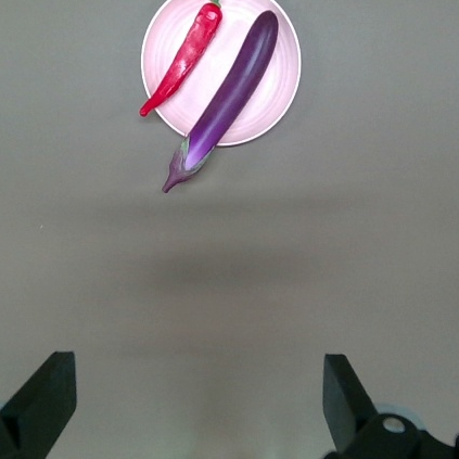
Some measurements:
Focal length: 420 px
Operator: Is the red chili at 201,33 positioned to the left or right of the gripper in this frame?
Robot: Left.
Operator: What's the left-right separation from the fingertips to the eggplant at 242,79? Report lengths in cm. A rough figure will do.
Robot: 3 cm right.
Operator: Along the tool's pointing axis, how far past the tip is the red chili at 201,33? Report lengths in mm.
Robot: 369 mm.
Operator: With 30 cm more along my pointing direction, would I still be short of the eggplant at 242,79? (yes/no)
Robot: Yes.
